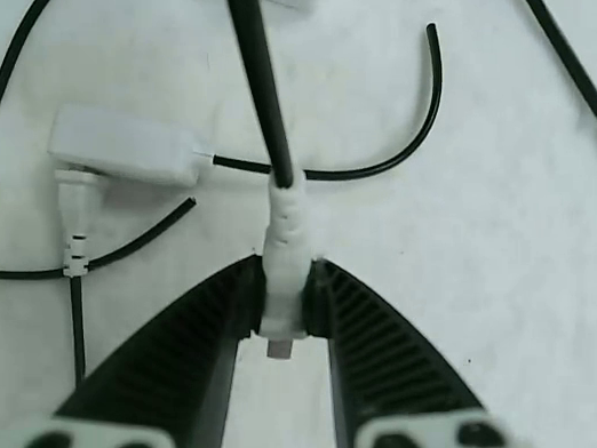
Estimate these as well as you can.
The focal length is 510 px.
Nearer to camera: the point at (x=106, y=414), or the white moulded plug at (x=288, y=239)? the point at (x=106, y=414)
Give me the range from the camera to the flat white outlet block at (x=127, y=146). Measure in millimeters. 175 mm
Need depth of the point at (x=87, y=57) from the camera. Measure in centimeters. 21.5 cm
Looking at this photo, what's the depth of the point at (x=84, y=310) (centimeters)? 19.5 cm
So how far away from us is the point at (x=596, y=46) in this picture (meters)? 0.198 m
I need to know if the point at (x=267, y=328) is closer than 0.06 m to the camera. no
